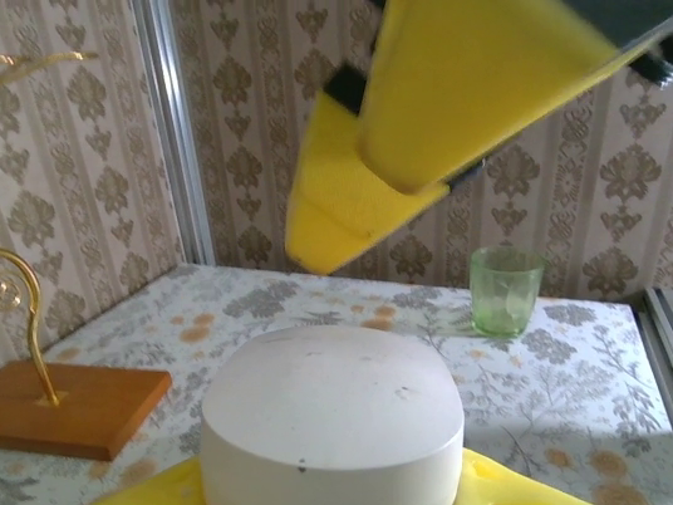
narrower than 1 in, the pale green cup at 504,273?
no
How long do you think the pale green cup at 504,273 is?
4.4 in
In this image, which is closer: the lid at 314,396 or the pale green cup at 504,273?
the lid
